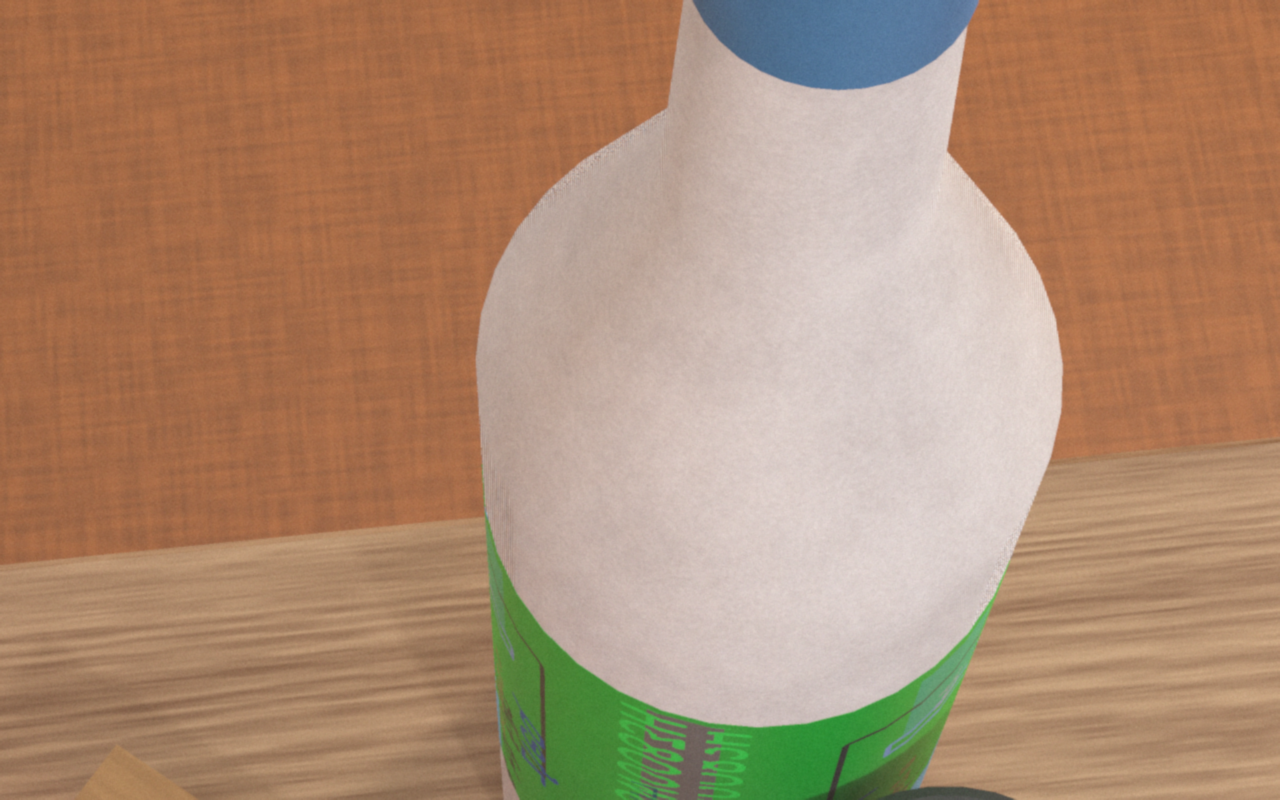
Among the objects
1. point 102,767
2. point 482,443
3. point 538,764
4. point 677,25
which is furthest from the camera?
point 677,25

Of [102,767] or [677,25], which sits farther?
[677,25]

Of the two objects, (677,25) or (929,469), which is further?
(677,25)

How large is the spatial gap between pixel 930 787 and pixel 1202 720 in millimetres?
140

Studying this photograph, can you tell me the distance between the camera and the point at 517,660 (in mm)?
438

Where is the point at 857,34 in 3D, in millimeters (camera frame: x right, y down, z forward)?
(20, -34, 280)

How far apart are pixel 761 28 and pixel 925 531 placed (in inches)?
3.89

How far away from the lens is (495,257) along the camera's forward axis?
1.58 m

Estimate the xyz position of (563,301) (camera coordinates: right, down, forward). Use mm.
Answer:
(-9, -12, 360)

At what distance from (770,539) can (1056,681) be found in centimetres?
21.9

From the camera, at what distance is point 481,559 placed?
572 millimetres

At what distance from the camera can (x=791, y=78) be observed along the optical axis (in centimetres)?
28.9

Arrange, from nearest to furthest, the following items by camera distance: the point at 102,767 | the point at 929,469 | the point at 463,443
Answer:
1. the point at 929,469
2. the point at 102,767
3. the point at 463,443

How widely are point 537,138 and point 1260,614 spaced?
1.06 m

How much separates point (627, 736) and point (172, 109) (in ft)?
4.03

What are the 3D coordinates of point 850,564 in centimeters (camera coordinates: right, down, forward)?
(2.6, 2.0, 36.3)

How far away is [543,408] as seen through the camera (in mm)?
367

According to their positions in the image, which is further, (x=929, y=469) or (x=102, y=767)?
(x=102, y=767)

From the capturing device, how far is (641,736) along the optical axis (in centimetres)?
41.9

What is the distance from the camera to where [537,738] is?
46.0 cm

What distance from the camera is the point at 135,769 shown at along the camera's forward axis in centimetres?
52.9

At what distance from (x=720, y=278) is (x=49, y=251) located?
1281 mm

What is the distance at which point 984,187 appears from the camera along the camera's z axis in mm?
1601
